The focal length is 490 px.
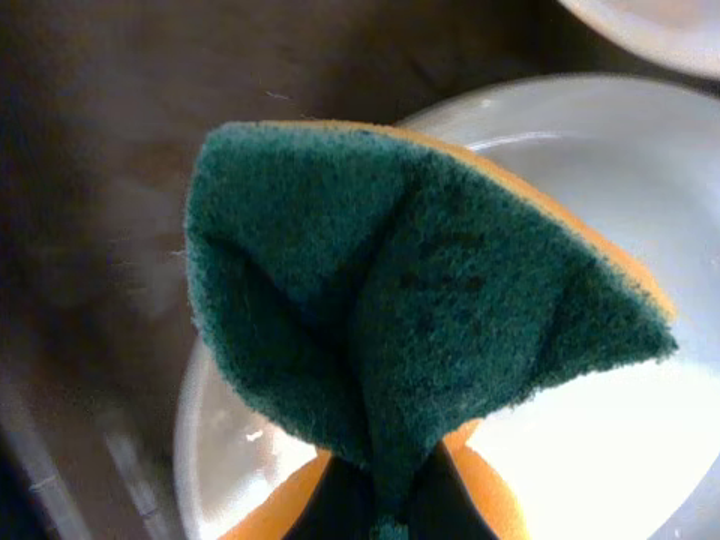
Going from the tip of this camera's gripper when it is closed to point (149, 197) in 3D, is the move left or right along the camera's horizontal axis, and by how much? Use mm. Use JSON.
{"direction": "left", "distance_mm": 57}

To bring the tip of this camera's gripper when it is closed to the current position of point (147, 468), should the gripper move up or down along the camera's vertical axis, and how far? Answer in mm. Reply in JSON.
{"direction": "down", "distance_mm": 22}

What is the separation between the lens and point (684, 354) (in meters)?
0.141

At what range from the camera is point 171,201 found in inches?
4.85

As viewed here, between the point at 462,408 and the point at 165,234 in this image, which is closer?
the point at 462,408

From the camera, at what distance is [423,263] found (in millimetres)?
66

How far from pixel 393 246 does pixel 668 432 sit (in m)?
0.136

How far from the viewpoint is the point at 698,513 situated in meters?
0.156

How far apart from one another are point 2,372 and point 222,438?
57 mm

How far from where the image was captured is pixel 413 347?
0.068 m

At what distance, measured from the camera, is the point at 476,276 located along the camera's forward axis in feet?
0.214

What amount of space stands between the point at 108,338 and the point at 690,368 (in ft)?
0.551

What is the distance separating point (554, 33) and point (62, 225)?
5.12 inches

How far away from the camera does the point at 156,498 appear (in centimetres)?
14.3

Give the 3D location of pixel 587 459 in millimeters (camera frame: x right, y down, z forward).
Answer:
(72, 60, 149)

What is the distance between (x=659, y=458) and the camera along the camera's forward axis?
151 millimetres

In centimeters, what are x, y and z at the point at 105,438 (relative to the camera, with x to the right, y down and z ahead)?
(-6.9, 4.6, 13.6)

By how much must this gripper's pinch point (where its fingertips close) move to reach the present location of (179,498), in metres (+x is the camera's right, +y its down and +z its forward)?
(-0.058, 0.032, 0.048)

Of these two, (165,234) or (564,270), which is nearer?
(564,270)

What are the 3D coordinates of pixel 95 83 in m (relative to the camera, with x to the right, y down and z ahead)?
(-0.060, -0.043, 0.115)

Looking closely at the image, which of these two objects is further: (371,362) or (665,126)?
(665,126)

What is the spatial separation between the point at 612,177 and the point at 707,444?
0.097 m

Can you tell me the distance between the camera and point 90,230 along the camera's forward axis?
0.404 ft

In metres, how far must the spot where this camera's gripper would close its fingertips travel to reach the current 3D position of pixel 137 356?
0.075

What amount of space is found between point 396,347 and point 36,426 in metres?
0.115
